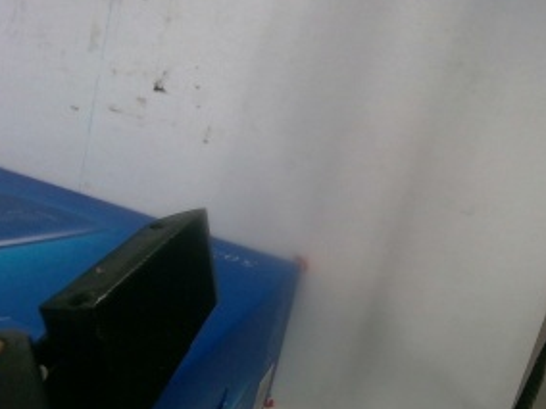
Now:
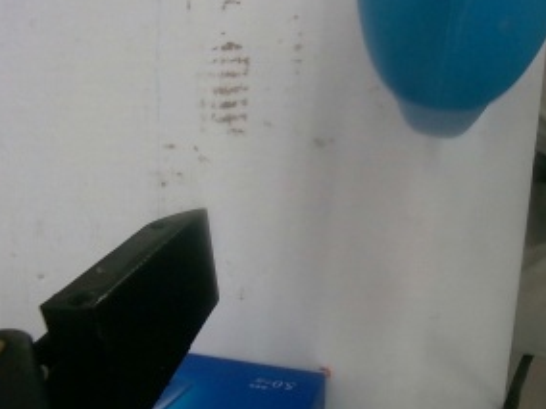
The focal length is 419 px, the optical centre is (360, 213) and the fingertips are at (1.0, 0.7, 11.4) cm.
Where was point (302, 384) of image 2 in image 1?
[267, 268]
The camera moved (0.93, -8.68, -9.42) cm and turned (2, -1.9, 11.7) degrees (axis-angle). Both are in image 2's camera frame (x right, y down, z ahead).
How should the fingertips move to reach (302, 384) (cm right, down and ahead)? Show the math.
Same point in image 1: (267, 268)
Lens distortion: small
With the camera's turn undone = (267, 268) rotated by (-2, 1.9, -11.7) degrees = (295, 299)
Disparity in y = 299 - 384 = -85 px
Pixels from centre = 299 - 213 = 86 px
Depth = (focal length * move down - pixels from centre * move ahead) / disparity = (419 * (-8.68) - 86 * (-9.42)) / (-85) = (-3636.92 - (-810.12)) / (-85) = -2826.8 / (-85) = 33.3 cm
Right of the camera = (x - centre x) * depth / focal length = (302 - 360) * 33.3 / 419 = -4.6 cm
Down from the camera = (y - centre y) * depth / focal length = (384 - 213) * 33.3 / 419 = 13.6 cm
Offset = (right, down, depth) - fingertips = (-4.6, 13.6, 33.3) - (1.0, 0.7, 11.4) = (-5.6, 12.9, 21.9) cm
Is that point where the fingertips would close? no
